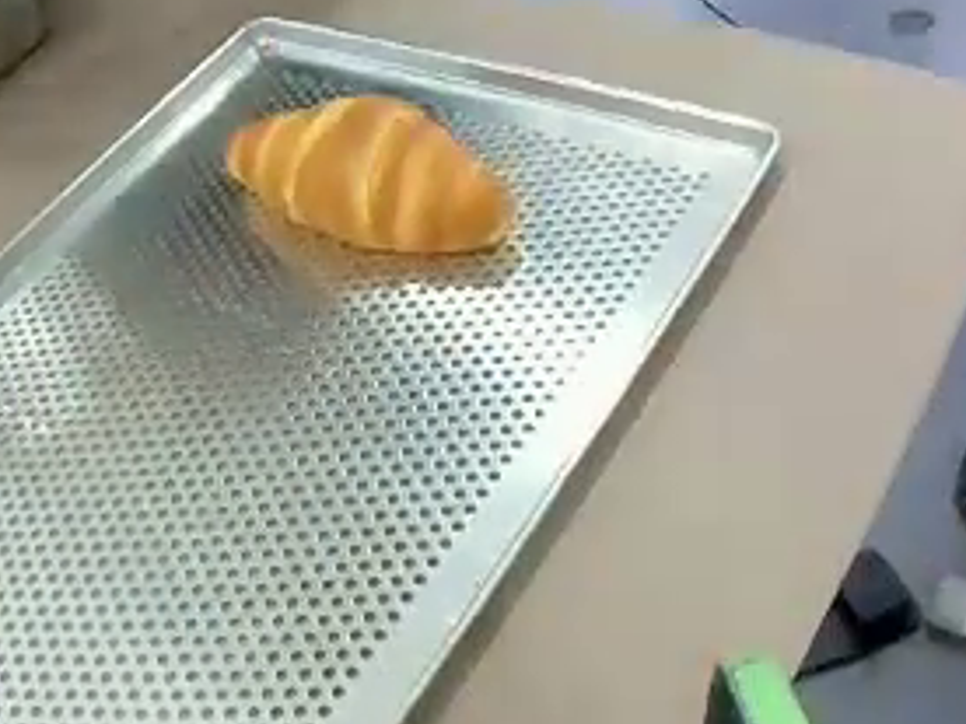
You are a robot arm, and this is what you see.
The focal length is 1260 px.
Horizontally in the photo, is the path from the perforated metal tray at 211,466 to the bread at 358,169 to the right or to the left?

right

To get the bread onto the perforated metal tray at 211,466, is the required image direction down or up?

down

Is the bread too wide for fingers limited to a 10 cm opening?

no

